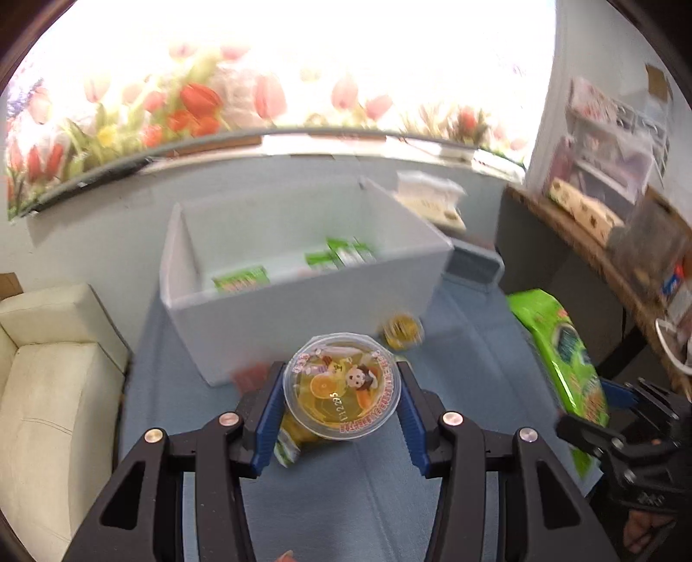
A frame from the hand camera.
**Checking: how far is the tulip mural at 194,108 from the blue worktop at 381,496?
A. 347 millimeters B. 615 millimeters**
B. 615 millimeters

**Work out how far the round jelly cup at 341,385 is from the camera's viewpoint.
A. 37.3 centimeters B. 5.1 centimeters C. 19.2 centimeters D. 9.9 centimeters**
D. 9.9 centimeters

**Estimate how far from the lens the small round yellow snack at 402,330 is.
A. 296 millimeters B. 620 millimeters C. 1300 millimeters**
A. 296 millimeters

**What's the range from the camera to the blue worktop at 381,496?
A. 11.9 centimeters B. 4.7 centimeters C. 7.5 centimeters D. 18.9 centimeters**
D. 18.9 centimeters

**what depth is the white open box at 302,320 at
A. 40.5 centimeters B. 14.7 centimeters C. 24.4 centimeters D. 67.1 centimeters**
C. 24.4 centimeters

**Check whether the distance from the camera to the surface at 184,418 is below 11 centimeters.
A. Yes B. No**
B. No

